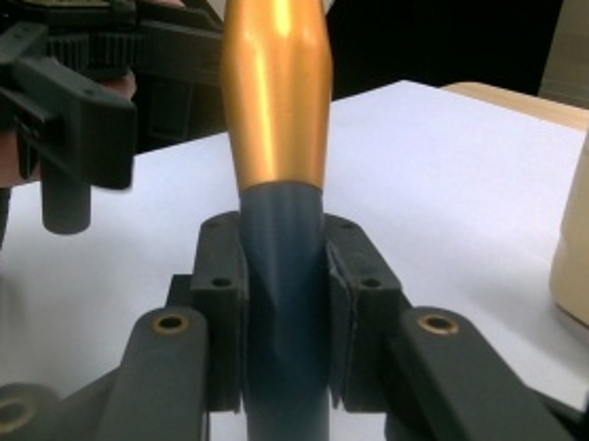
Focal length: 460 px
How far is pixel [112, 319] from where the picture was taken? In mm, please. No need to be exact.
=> 270 mm
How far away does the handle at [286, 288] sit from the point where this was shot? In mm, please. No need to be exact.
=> 74 mm
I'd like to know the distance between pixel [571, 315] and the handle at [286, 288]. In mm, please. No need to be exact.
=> 231 mm
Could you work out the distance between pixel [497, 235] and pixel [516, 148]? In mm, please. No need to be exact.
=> 137 mm
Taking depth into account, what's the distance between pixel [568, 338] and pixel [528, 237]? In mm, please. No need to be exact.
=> 85 mm
